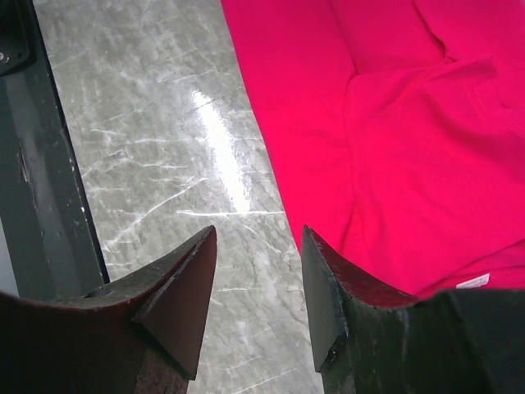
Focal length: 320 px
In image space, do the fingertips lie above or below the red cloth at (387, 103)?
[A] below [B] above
[A]
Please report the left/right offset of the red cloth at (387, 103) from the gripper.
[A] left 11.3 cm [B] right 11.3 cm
[B]
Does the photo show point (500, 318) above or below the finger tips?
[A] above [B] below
[B]
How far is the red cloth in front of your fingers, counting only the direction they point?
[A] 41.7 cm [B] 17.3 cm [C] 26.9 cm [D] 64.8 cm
[B]
